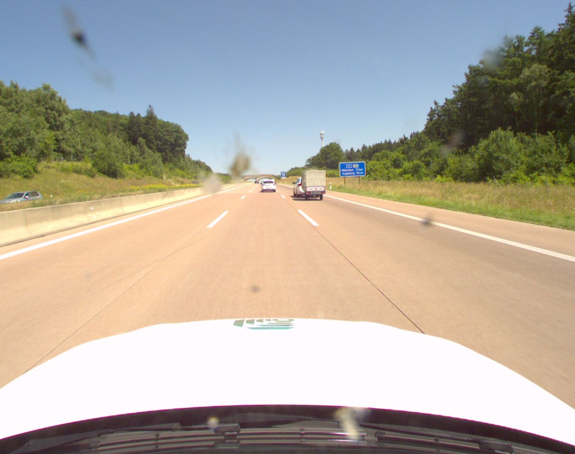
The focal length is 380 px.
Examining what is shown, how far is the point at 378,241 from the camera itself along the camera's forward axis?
362 inches

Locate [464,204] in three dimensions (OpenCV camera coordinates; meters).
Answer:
(7.96, -1.10, 17.82)

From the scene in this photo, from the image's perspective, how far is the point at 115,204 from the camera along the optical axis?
1617 centimetres

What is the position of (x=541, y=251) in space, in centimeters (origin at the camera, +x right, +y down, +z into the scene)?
(500, 42, 806)

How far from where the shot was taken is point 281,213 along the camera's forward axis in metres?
16.6

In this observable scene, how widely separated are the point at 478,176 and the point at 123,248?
51.6 metres

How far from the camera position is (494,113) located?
77.4m

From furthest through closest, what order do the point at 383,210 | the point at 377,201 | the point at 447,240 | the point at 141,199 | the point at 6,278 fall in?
the point at 377,201, the point at 141,199, the point at 383,210, the point at 447,240, the point at 6,278

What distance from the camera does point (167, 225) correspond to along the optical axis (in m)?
12.6

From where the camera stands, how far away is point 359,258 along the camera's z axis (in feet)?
24.1

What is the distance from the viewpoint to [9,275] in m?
6.16

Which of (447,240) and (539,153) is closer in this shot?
(447,240)

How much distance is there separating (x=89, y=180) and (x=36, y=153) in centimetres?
1068

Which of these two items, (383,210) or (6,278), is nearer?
(6,278)

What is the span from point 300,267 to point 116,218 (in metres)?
11.4

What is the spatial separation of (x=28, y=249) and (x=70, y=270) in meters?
2.94

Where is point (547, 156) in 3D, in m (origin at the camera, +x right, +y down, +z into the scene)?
(25.28, -7.02, 38.43)

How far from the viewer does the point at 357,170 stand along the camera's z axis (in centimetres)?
5181

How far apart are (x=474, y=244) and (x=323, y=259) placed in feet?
12.6

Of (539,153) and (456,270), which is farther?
(539,153)

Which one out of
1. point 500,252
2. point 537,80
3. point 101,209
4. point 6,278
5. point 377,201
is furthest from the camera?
point 537,80

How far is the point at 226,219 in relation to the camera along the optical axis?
1444cm

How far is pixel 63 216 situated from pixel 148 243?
476 centimetres
